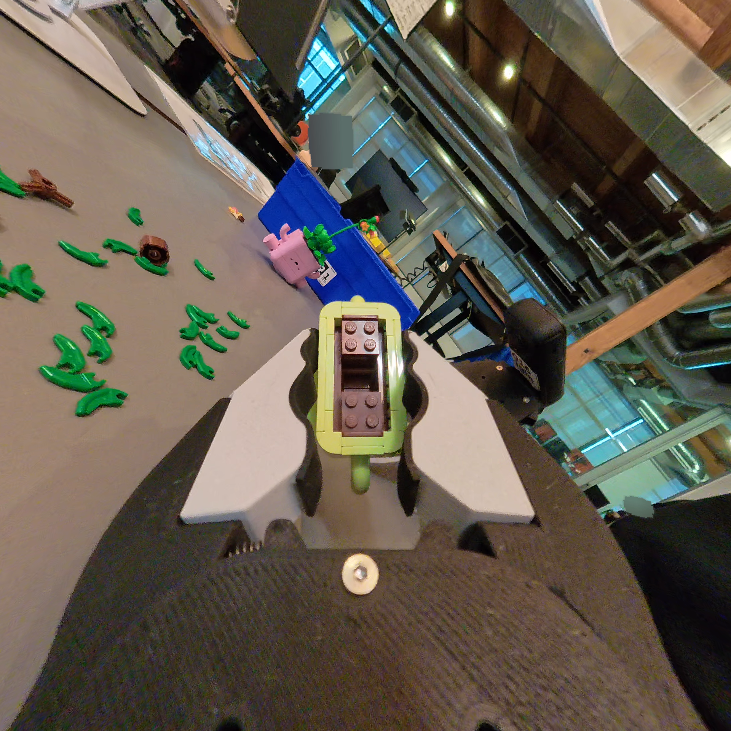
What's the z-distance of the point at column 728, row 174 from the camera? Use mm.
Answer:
Roughly 1831 mm.
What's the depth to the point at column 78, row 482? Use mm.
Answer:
102 mm from the camera.
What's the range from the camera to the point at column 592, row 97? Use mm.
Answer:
3075 mm, roughly.
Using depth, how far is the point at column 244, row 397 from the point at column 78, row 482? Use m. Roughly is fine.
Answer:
About 0.07 m, straight-line.
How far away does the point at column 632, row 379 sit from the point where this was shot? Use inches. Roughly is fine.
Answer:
About 193 in from the camera.
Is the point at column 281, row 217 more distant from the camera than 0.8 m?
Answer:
no
